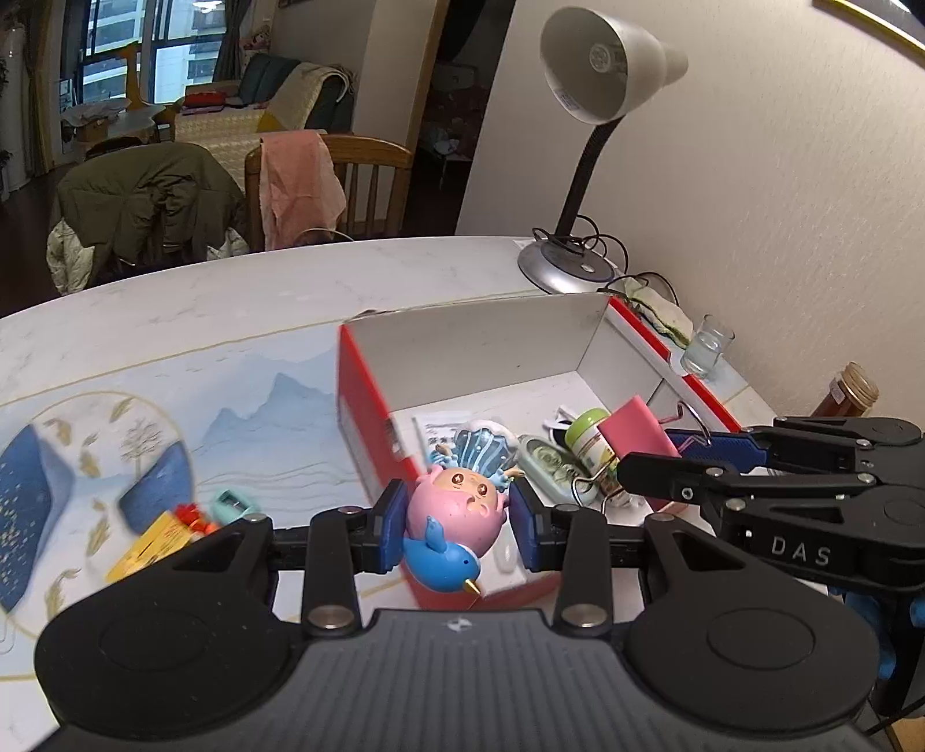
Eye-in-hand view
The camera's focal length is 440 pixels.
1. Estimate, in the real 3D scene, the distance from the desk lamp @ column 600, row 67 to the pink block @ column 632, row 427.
about 429 millimetres
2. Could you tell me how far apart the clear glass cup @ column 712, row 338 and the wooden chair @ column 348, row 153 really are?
about 984 millimetres
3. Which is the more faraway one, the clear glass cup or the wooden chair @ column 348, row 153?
the wooden chair
